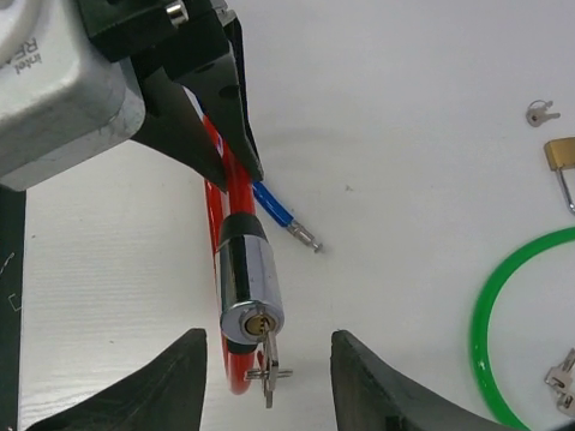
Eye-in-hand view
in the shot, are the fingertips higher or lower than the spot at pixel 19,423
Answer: higher
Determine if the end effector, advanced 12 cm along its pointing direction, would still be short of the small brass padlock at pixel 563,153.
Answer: yes
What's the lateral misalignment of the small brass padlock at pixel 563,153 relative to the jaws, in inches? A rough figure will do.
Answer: right 10 in
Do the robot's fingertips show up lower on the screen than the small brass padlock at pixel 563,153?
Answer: yes
